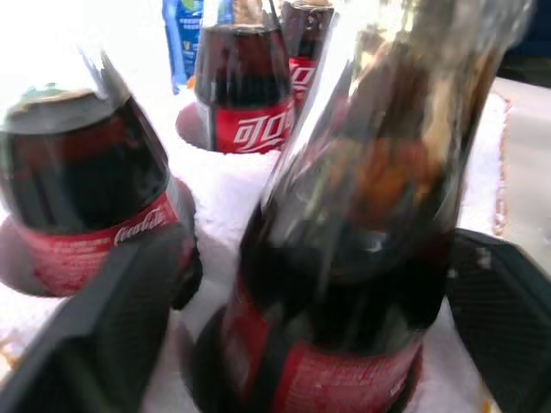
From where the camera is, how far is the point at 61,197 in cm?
9.2

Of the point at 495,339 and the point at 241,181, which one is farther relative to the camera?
the point at 241,181

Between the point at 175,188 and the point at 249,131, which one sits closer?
the point at 175,188

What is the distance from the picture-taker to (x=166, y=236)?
0.088m

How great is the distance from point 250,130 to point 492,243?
0.115 m

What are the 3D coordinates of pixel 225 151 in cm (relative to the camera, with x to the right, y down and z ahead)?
(-2.5, -2.8, 16.7)

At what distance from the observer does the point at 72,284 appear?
0.341 feet

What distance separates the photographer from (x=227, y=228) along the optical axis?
0.122m

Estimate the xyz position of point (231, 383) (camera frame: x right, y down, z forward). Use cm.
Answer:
(-1.1, 4.1, 8.0)

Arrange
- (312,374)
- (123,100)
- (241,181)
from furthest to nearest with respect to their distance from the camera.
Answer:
1. (241,181)
2. (123,100)
3. (312,374)

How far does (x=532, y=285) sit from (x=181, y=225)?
3.39 inches

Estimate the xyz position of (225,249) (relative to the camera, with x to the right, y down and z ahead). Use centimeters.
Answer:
(-1.8, 1.4, 11.9)

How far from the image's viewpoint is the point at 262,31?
0.152 meters

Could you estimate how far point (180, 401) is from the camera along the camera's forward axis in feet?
0.262

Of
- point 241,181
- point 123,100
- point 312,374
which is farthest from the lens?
point 241,181

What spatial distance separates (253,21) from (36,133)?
0.105 m

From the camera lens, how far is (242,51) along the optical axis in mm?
153

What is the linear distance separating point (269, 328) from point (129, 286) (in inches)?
1.11

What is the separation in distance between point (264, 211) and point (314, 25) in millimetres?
184

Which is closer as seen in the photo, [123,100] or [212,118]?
[123,100]

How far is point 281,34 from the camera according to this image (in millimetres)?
162

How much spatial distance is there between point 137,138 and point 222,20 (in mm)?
81

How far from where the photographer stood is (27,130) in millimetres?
86
